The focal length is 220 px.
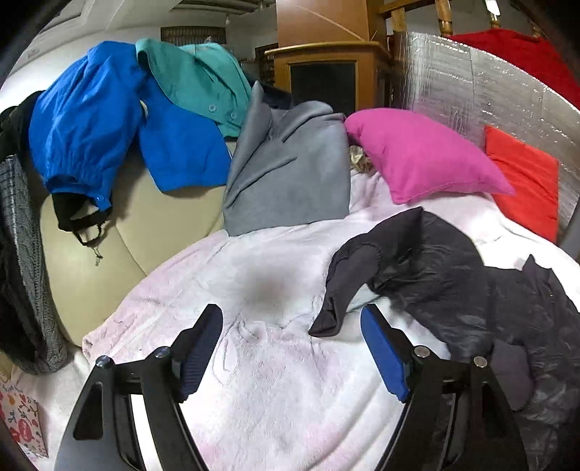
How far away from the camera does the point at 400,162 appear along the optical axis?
1.154 ft

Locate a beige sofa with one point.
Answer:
[87,254]

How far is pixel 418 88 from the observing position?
614 mm

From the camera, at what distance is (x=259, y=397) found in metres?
0.20

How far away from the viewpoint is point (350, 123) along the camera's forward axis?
0.49 m

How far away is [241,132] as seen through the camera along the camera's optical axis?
444mm

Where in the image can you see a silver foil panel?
(471, 91)

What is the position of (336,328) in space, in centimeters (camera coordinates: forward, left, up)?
(23.3, -5.2, -8.9)

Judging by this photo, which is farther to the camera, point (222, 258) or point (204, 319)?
point (222, 258)

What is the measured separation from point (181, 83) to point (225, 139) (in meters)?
0.18

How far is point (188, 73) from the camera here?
358 millimetres

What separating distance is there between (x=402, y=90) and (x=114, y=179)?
1007 millimetres

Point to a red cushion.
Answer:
(522, 178)

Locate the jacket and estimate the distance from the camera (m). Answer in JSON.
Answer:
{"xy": [471, 297], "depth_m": 0.188}

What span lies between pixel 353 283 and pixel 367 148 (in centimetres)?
36.1

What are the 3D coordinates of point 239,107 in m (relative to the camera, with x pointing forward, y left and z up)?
(0.440, 0.121, 0.335)

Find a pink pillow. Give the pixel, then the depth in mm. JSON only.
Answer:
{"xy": [417, 159], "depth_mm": 336}

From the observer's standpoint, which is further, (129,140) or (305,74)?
(305,74)

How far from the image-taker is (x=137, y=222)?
30.6cm

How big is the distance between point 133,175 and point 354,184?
0.47 m

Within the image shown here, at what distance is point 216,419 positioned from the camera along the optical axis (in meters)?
0.18

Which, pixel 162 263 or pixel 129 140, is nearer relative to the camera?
pixel 129 140
